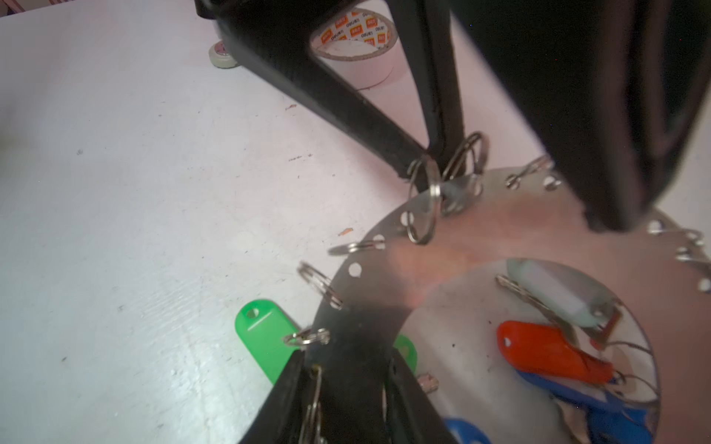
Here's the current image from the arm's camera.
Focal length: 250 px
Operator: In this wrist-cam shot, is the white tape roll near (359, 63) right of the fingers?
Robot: yes
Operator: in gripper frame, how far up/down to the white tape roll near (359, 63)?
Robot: 10.4 centimetres up
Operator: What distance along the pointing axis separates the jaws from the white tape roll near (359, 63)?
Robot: 17.7 centimetres
